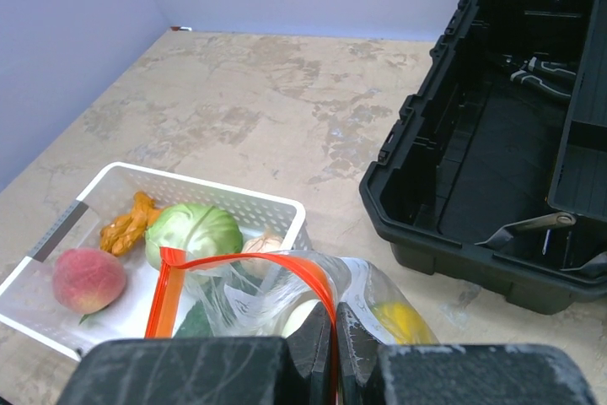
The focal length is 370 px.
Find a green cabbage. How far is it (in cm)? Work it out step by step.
Location: (195, 228)
Opposite edges: (146, 241), (235, 222)
Size in pixels = sqrt((235 - 146)^2 + (241 - 222)^2) = 91 px
Physical size ≈ 9.1 cm
Distance from the camera = focal length * physical size / size in pixels = 370 * 9.1 / 91 = 37.0 cm
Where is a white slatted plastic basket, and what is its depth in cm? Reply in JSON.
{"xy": [24, 305], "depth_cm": 40.2}
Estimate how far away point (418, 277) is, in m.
0.395
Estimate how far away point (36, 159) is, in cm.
65.6
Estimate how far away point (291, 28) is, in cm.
73.9
